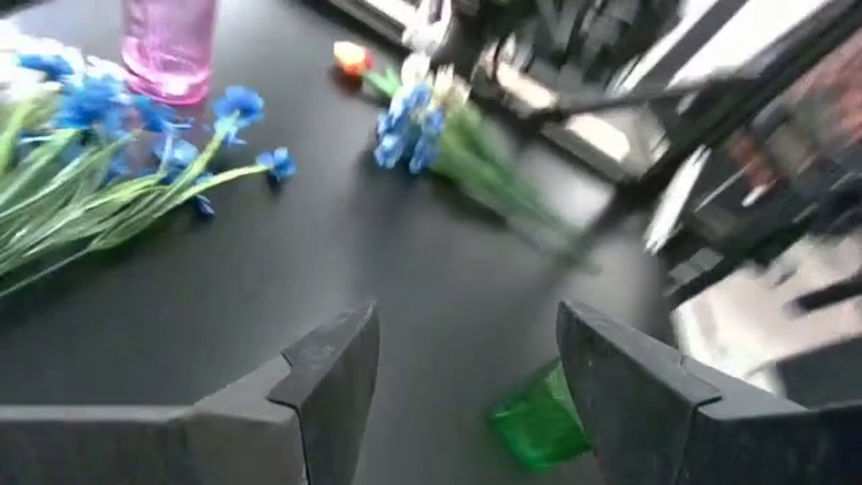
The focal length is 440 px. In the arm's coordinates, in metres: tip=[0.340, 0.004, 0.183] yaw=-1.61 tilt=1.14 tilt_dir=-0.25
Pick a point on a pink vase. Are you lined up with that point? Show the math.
Pink vase: pixel (169, 24)
Going straight down, the gripper lands: below the image
Gap right in the image ≈ -0.175 m
Gap up in the image ≈ 0.273 m
Image right, in the arm's axes = (cos(yaw), sin(yaw)) = (cos(-1.61), sin(-1.61)) = (-0.039, -0.999)
Image up, in the arm's axes = (-sin(yaw), cos(yaw)) = (0.999, -0.039)
Move = gap right × image right + gap up × image up = -0.175 × (-0.039, -0.999) + 0.273 × (0.999, -0.039) = (0.280, 0.164) m
Target = tip + move = (0.340, 0.004) + (0.280, 0.164) = (0.620, 0.168) m
Distance to move = √(0.280² + 0.164²) = 0.324 m
Lined up (within 0.02 m)? 0.324 ≥ 0.02, so no
